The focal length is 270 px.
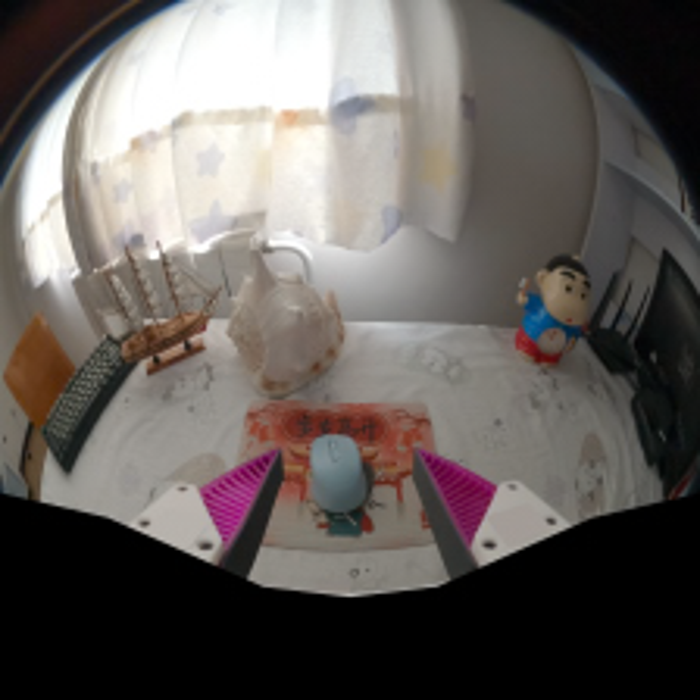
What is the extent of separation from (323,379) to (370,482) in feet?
0.583

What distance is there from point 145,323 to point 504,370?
0.630 meters

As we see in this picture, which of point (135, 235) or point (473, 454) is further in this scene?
point (135, 235)

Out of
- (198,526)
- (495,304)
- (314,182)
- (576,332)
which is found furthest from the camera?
(495,304)

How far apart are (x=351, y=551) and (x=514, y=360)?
0.433 meters

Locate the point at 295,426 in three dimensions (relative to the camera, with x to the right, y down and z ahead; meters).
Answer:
(-0.075, 0.106, 0.358)

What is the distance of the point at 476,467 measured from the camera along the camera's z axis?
317mm

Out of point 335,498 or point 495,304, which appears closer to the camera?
point 335,498

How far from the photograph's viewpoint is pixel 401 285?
2.440ft

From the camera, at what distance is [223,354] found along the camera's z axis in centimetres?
44.7

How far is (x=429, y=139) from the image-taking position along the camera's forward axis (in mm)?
435

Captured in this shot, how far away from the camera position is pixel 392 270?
71.2 centimetres

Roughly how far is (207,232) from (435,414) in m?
0.620

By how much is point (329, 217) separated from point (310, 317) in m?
0.273

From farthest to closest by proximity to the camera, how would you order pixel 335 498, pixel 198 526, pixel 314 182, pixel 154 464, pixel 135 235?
pixel 135 235 → pixel 314 182 → pixel 154 464 → pixel 335 498 → pixel 198 526

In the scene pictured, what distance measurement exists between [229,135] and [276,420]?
0.604m

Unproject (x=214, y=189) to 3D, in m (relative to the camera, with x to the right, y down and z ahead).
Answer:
(-0.314, -0.368, 0.491)

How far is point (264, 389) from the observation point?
0.391 m

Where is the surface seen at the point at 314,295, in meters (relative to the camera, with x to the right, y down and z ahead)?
(-0.055, -0.081, 0.408)

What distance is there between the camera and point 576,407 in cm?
37.2

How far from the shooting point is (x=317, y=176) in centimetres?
46.2

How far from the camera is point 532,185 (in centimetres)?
49.1

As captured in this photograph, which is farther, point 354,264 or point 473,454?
point 354,264
